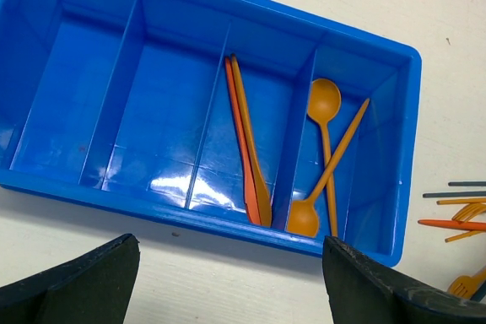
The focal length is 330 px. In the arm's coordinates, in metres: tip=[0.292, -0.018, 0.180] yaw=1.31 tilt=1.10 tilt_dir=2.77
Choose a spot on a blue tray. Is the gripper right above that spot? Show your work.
Blue tray: pixel (407, 152)
Spot straight below the gripper: (198, 258)
Gap right in the picture ≈ 0.166 m
Gap up in the picture ≈ 0.088 m
Picture right, in the arm's axes = (cos(yaw), sin(yaw)) = (cos(1.31), sin(1.31)) = (0.258, 0.966)
Picture up, in the arm's axes = (-sin(yaw), cos(yaw)) = (-0.966, 0.258)
Move = gap right * picture right + gap up * picture up = 0.166 * (0.258, 0.966) + 0.088 * (-0.966, 0.258) = (-0.042, 0.183) m
Target = tip + move = (0.292, -0.018) + (-0.042, 0.183) = (0.250, 0.165) m
Distance to move = sqrt((-0.042)^2 + 0.183^2) = 0.188 m
Lined up (within 0.02 m)? 0.188 >= 0.02, so no
